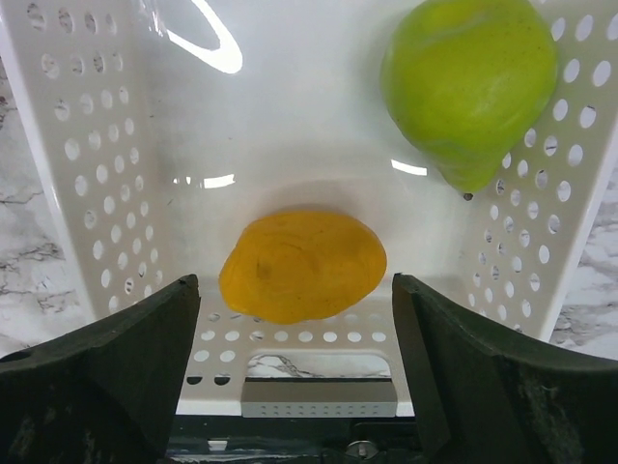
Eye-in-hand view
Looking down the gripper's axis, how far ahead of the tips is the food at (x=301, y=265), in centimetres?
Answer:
3.0cm
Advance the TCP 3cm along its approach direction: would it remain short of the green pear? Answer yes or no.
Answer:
yes
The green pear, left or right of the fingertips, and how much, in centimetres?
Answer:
right: 6.3cm
